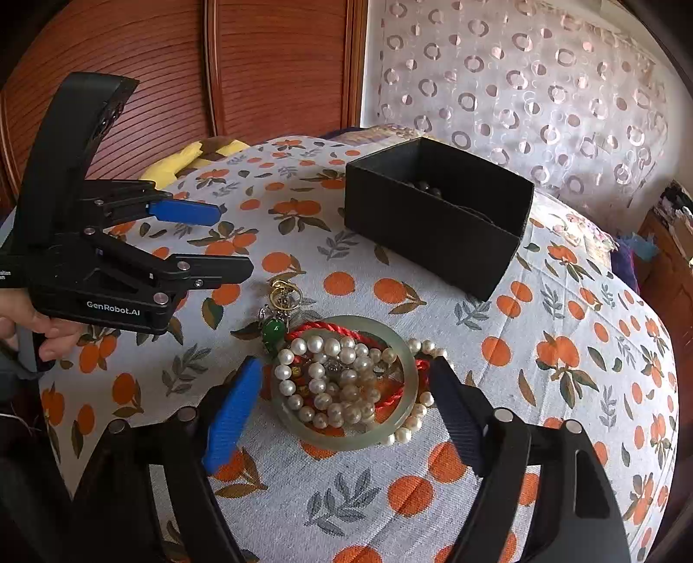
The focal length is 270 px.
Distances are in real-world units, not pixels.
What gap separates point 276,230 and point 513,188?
0.717ft

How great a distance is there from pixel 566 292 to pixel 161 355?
12.39 inches

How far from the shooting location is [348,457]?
0.105 metres

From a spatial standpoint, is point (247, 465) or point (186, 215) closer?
point (247, 465)

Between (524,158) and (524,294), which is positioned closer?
(524,294)

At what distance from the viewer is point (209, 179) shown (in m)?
0.286

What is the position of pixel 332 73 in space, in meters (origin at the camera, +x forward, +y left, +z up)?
(0.915, 0.056, 0.995)

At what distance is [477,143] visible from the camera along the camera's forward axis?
1589 millimetres

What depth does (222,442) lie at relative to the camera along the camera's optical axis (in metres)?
0.068

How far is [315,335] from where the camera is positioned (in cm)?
12.4

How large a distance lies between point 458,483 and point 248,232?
0.741ft

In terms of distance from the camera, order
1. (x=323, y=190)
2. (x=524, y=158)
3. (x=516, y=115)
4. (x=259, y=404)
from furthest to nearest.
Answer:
1. (x=524, y=158)
2. (x=516, y=115)
3. (x=323, y=190)
4. (x=259, y=404)

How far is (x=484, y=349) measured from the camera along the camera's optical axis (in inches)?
5.65

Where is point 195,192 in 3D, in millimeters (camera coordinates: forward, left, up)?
(266, 179, 120)

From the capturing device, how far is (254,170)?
29.8 cm

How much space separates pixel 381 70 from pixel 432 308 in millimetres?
2307

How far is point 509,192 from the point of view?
0.204 m

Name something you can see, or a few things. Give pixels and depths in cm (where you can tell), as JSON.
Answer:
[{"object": "black box", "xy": [433, 234], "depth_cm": 16.2}, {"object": "green bead", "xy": [274, 331], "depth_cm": 13.7}, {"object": "gold keyring", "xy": [284, 295]}, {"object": "red cord", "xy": [321, 327]}, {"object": "pearl beads", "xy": [329, 381], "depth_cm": 11.8}, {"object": "jade bangle", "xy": [409, 368]}]
